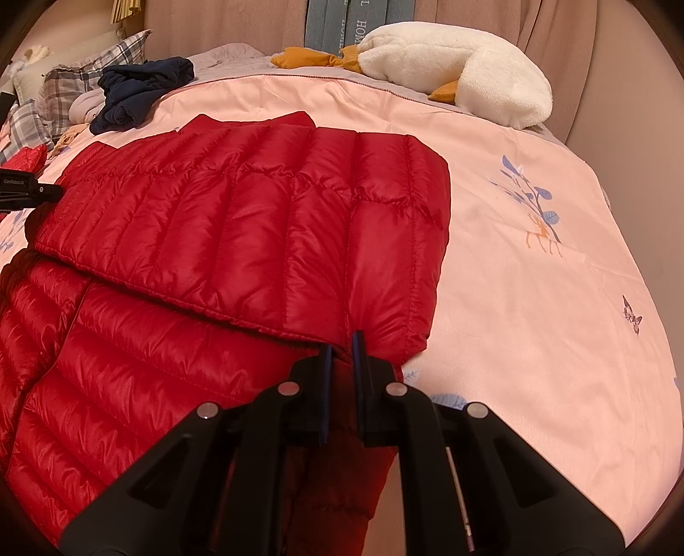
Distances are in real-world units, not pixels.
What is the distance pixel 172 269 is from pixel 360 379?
9.4cm

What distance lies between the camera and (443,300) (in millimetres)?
166

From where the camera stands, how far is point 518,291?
17.6cm

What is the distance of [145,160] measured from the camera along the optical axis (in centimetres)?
14.4

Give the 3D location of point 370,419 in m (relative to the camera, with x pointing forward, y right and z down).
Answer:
(0.069, 0.008, 0.044)

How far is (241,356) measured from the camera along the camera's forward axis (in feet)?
0.33

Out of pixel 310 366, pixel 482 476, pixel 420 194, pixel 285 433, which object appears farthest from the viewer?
pixel 420 194

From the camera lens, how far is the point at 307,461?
78 millimetres

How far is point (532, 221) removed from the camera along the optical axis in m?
0.25

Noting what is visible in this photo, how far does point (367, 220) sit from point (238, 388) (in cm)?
10.1

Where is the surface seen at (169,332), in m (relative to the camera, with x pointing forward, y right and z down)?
(0.103, -0.083, 0.029)

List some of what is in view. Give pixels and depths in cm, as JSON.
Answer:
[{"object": "white plush goose", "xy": [461, 72], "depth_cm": 38.4}]

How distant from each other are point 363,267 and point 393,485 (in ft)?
0.35

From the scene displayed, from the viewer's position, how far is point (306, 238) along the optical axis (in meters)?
0.12

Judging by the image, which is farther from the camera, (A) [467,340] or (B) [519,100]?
(B) [519,100]

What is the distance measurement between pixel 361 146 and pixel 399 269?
9.2 cm

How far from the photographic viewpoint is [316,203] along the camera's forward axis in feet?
0.42

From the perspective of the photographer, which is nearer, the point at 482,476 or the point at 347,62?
the point at 482,476
